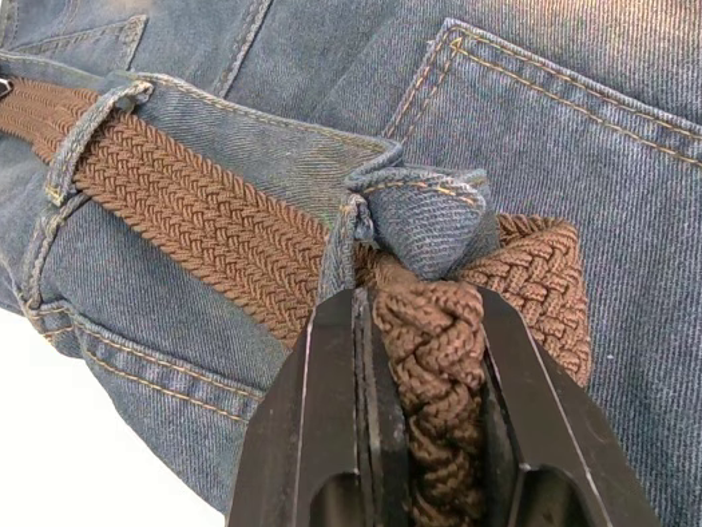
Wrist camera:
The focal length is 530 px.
Input: Find the depth of the surface at (x=583, y=190). Give it in cm. Just the number.
Output: 12.1
Input: How far does the surface at (x=125, y=18) lie from the point of view of this shot in cm? Just the number.
Output: 26.6
Input: Is the camera closer to the surface at (x=223, y=159) than to the surface at (x=649, y=352)? Answer yes or no.
Output: no
Input: Could you estimate how far the surface at (x=249, y=252) is from the camera in cm? Just the number.
Output: 12.4
Input: How far into the scene is the surface at (x=536, y=313), counting from the camera in cm? Just the number.
Output: 9.0
Input: I want to know how far the surface at (x=478, y=306) is from the camera. Give it in cm. Just the number.
Output: 7.2
Input: How far is it from the surface at (x=478, y=306) over to the surface at (x=125, y=18) in cm? Just the number.
Output: 26.8
